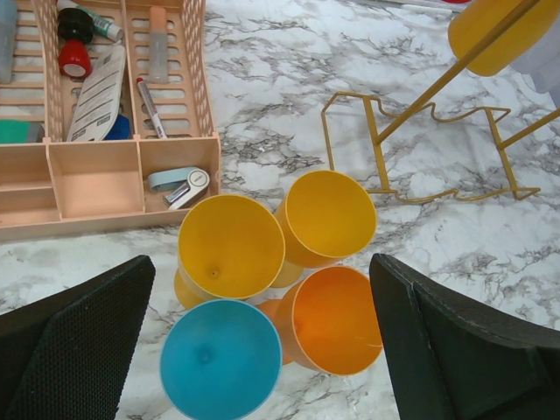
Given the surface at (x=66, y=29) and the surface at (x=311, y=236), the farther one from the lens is the surface at (x=66, y=29).
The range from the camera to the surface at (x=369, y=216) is 0.343 metres.
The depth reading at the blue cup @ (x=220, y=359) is 0.349 metres.
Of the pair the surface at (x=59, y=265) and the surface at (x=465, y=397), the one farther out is the surface at (x=59, y=265).
